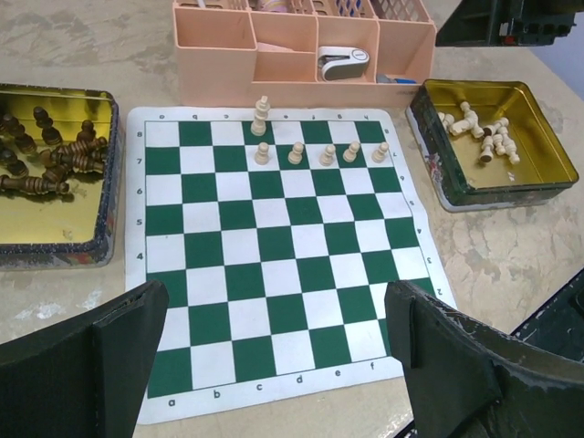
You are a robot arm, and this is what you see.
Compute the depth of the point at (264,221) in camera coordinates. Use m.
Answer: 0.423
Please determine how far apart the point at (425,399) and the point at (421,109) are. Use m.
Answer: 0.461
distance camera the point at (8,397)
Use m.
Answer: 0.068
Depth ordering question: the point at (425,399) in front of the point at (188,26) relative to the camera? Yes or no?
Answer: yes
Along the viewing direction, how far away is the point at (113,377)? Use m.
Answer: 0.105
